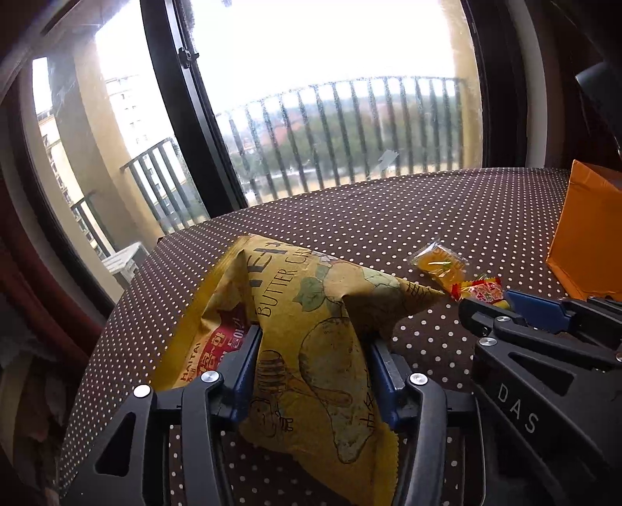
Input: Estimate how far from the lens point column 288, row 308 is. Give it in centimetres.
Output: 9.8 cm
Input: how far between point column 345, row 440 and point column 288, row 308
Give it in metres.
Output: 0.060 m
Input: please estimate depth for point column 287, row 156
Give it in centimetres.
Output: 52.2 cm
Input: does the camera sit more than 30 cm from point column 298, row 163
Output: Yes
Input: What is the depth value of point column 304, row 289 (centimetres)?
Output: 10.2 cm
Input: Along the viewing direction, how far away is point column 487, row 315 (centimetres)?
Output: 9.8 cm
